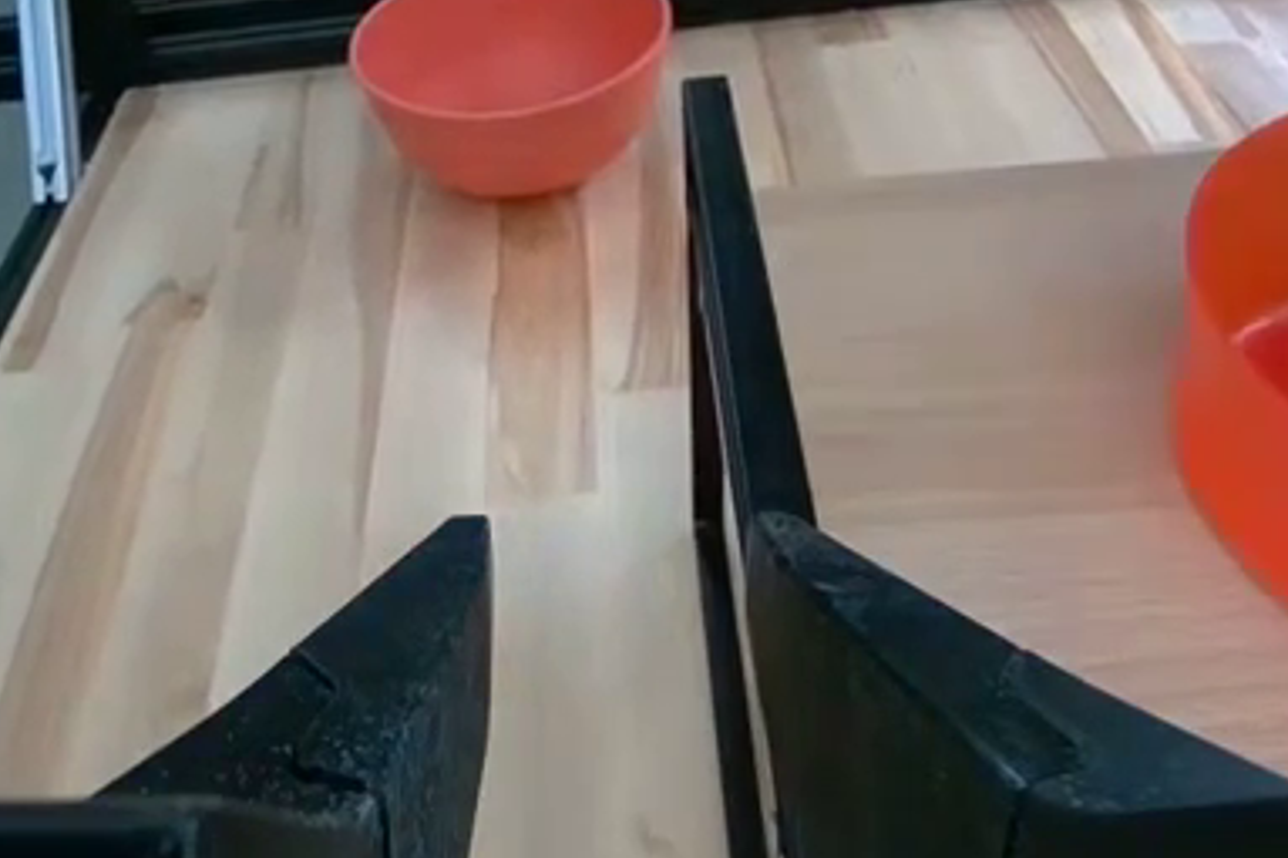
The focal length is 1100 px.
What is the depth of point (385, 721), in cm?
6.6
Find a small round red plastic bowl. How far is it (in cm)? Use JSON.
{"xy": [512, 45], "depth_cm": 57.0}
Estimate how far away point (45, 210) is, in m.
0.582
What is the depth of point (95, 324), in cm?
51.2
